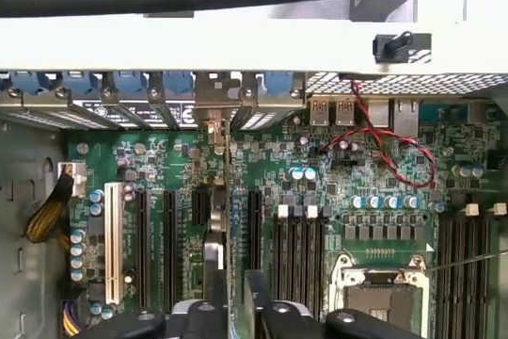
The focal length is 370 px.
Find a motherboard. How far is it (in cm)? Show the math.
Pixel: (340, 235)
Edges: (70, 262), (495, 227)
Apparent size = √((495 − 70)² + (262 − 227)²) = 426 px
Physical size ≈ 31.6 cm
Distance from the camera = focal length × physical size ÷ apparent size = 370 × 31.6 ÷ 426 = 27.4 cm
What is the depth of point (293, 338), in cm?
9.1
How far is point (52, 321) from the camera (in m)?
0.261
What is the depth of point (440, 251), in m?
0.275
